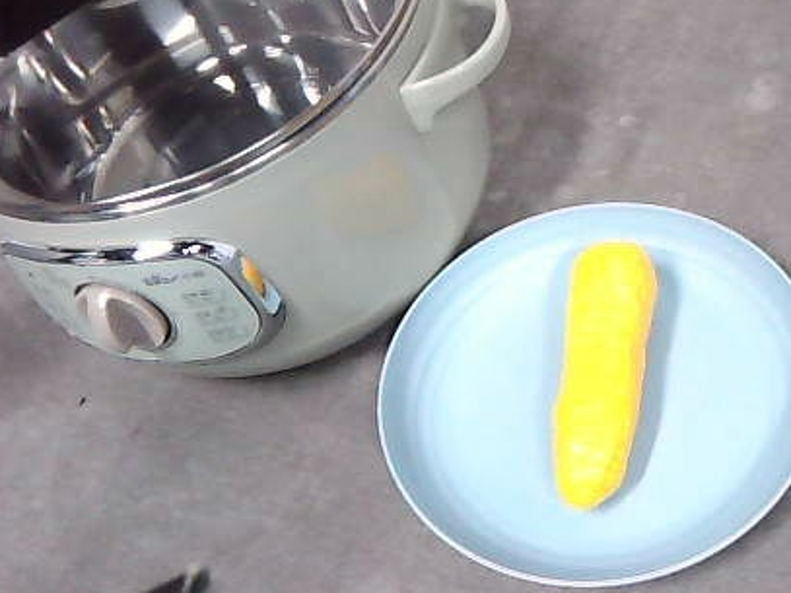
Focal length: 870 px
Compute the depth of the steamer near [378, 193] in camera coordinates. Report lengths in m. From where the picture was taken, the steamer near [378, 193] is about 0.377 m away.
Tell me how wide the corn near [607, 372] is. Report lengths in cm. The corn near [607, 372] is approximately 3.6 cm in width.
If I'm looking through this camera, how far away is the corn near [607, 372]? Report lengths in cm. From where the picture was taken, the corn near [607, 372] is about 37.5 cm away.
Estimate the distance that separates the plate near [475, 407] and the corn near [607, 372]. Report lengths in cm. Between the plate near [475, 407] and the corn near [607, 372], the distance is 7.3 cm.
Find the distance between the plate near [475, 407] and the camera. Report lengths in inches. The distance from the camera to the plate near [475, 407] is 16.4 in.
